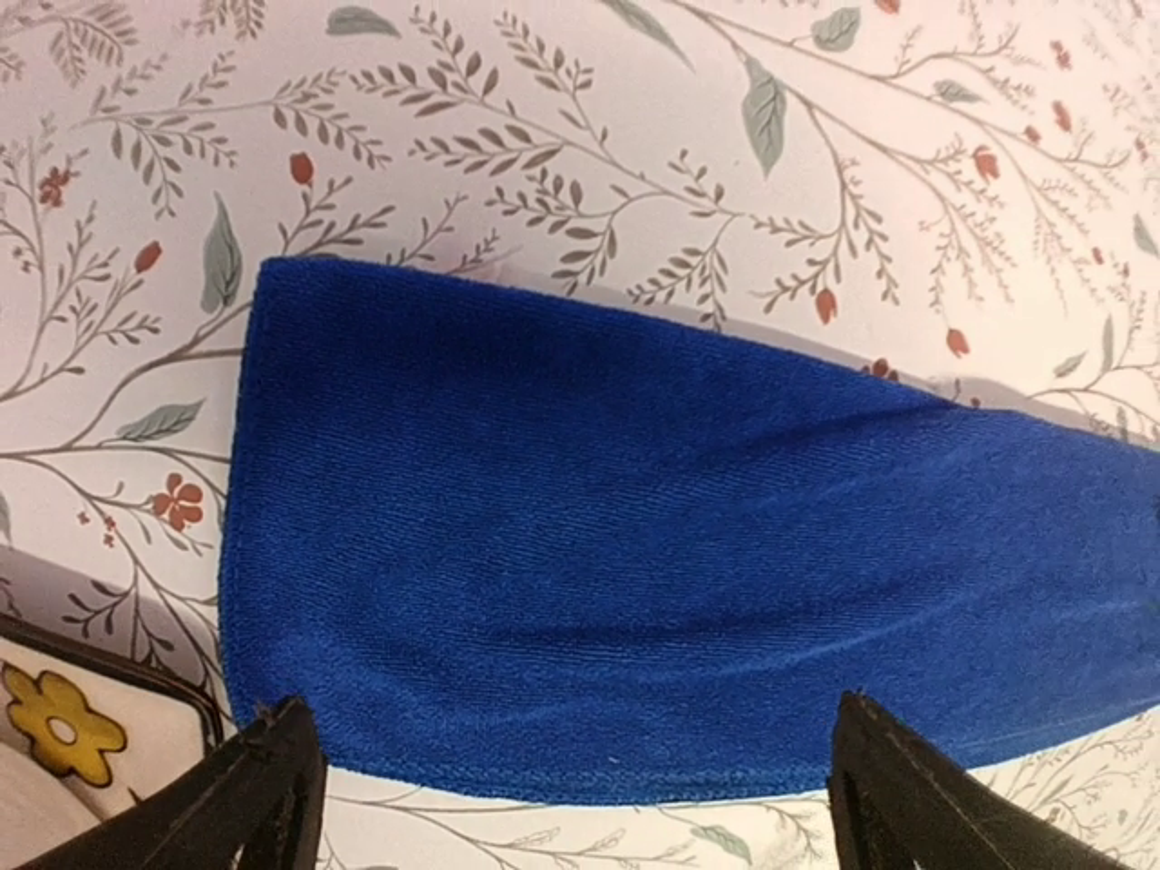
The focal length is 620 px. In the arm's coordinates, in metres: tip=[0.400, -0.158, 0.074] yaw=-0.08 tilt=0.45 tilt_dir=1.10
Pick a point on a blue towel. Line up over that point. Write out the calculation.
Blue towel: pixel (562, 551)
Going straight down, the gripper lands at: (531, 614)
Gap right in the image ≈ 0.009 m
Gap up in the image ≈ 0.018 m
Image right, in the arm's axes = (cos(yaw), sin(yaw)) = (cos(-0.08), sin(-0.08)) = (0.997, -0.080)
Image up, in the arm's axes = (-sin(yaw), cos(yaw)) = (0.080, 0.997)
Move = gap right * image right + gap up * image up = 0.009 * (0.997, -0.080) + 0.018 * (0.080, 0.997) = (0.010, 0.017) m
New position = tip + move = (0.400, -0.158) + (0.010, 0.017) = (0.410, -0.141) m
Distance to move = sqrt(0.010^2 + 0.017^2) = 0.01972 m
Lined up before the move (within 0.02 m)? 0.01972 < 0.02, so yes
